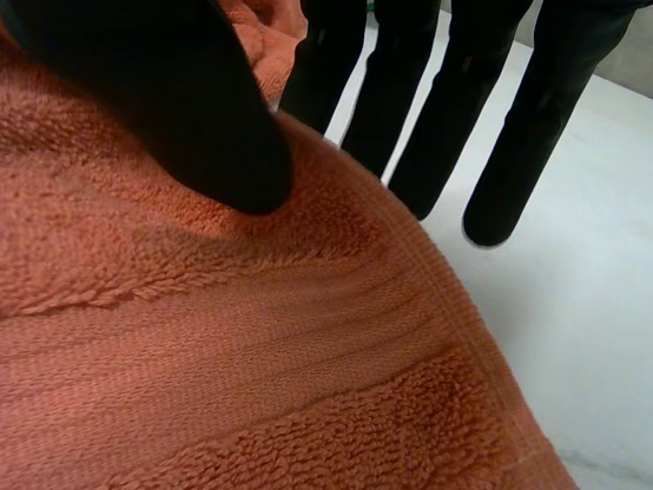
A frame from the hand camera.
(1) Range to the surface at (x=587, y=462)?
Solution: 13.0 cm.
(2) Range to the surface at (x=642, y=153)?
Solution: 34.1 cm.
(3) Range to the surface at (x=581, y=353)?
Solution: 16.3 cm.
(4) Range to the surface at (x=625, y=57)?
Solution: 51.1 cm.
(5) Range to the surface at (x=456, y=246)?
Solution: 19.9 cm.
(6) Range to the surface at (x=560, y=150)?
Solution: 30.8 cm.
